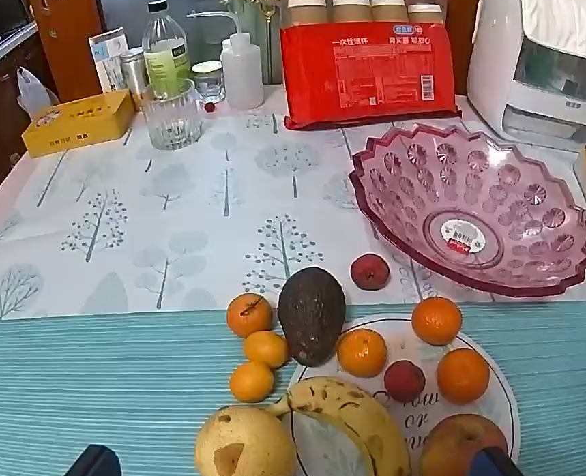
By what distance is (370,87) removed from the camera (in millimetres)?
595

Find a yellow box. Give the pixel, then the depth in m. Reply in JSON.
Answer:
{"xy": [78, 124], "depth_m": 0.609}

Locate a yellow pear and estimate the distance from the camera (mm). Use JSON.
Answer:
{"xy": [243, 462], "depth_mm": 235}

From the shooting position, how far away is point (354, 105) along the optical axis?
0.600 m

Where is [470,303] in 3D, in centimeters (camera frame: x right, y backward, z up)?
(17.9, -39.3, -5.9)

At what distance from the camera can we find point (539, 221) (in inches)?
17.43

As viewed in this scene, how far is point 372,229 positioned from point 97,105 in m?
0.502

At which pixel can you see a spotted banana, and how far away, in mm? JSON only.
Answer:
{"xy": [363, 443], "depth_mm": 273}

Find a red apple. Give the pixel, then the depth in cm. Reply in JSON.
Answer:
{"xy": [456, 457], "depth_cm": 23.5}

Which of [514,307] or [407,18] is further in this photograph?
[407,18]

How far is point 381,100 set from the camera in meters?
0.608

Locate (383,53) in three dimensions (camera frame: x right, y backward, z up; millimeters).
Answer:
(131, -578, 282)

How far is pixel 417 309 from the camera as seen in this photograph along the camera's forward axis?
35.4cm

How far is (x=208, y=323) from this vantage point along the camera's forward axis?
37.6 centimetres

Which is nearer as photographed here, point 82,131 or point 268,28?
point 82,131

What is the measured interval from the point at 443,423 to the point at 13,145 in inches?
75.90

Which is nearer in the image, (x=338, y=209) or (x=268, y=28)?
(x=338, y=209)

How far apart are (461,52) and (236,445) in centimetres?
76.8

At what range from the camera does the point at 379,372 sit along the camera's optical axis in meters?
0.325

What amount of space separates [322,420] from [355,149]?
0.394m

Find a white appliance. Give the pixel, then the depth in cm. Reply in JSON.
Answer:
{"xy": [551, 61], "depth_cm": 52.3}

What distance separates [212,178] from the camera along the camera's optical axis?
0.540m

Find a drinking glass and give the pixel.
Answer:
(172, 116)
